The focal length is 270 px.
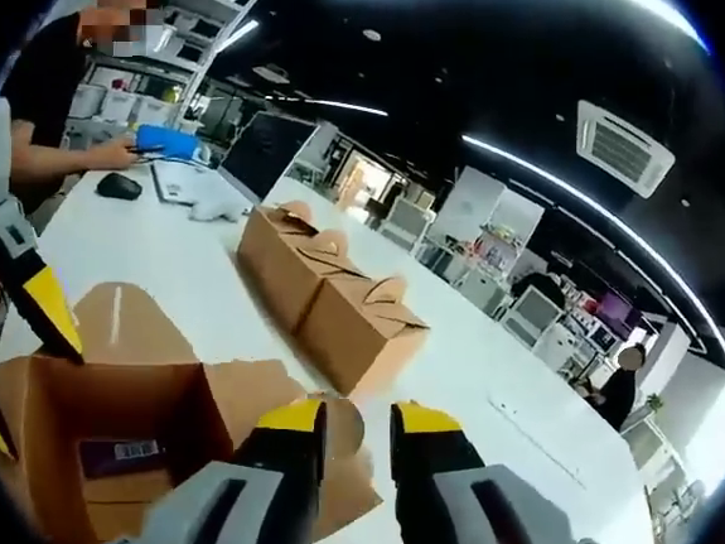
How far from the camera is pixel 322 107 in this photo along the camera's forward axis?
15.853 ft

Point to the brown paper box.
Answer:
(116, 443)

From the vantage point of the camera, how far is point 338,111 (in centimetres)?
479.6

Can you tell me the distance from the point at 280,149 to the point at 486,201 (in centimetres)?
497.8

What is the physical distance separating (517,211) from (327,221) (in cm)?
377.8

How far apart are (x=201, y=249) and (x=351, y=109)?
550.7 cm

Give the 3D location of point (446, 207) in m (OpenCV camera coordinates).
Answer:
(1.696, -1.297, 5.053)

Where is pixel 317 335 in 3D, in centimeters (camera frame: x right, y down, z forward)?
(-4.9, 6.8, 28.0)

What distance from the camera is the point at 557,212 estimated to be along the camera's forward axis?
416.9 cm

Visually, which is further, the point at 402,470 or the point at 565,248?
the point at 565,248

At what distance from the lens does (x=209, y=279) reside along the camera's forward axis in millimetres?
301

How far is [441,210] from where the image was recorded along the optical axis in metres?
5.094

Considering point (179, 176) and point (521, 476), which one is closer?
point (521, 476)

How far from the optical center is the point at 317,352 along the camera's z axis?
278 millimetres

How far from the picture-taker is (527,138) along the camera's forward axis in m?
2.700

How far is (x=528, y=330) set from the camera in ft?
7.168

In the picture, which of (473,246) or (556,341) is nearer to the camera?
(556,341)

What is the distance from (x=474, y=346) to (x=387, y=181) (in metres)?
4.898
